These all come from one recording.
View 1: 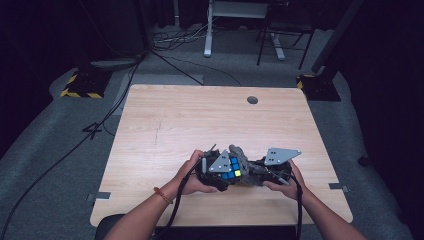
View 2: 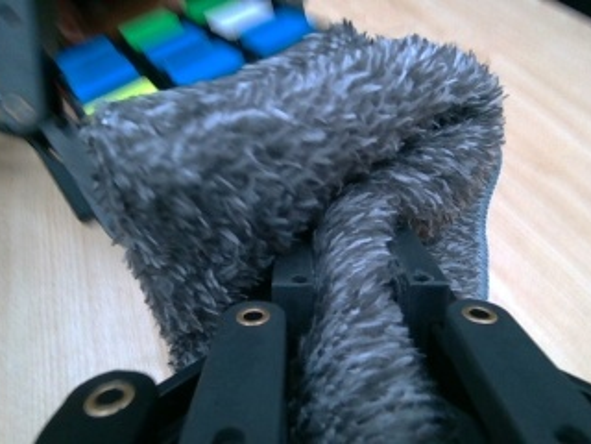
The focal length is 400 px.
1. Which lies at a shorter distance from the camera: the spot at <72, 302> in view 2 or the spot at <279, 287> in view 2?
The spot at <279, 287> in view 2.
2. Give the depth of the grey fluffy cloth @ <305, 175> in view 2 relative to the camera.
8.6 centimeters.
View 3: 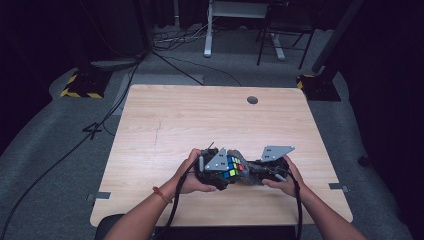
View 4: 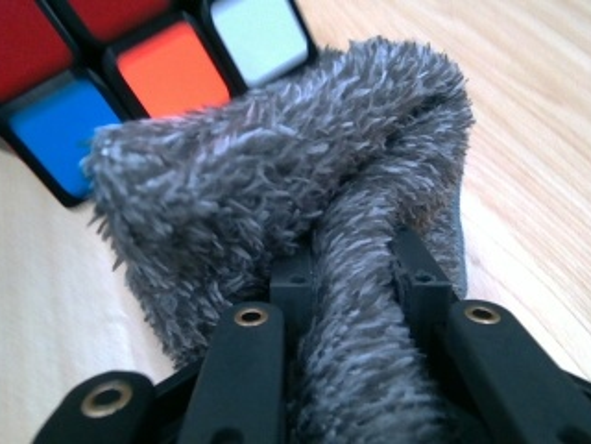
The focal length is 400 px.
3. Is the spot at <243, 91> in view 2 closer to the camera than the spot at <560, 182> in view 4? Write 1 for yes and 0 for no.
1
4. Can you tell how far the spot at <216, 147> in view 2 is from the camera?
7.9 centimeters.
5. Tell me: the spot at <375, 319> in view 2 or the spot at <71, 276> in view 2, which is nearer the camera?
The spot at <375, 319> in view 2.
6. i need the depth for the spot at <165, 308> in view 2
9.2 centimeters.
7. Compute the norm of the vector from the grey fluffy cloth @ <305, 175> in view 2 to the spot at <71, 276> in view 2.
17.5 centimeters.
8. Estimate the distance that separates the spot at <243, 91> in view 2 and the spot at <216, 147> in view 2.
1.5 centimeters.
